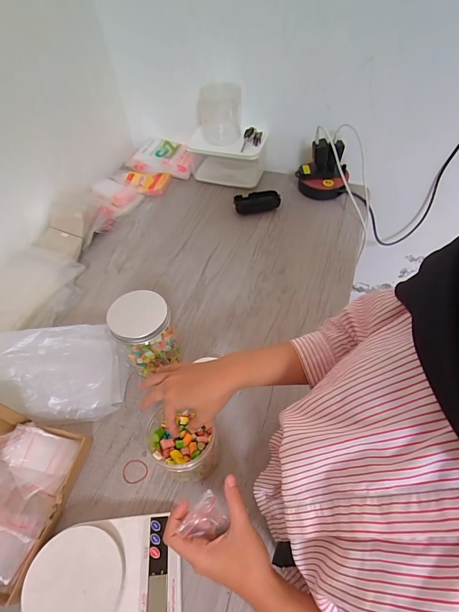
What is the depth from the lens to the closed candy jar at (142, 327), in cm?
51.7
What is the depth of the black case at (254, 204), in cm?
78.9
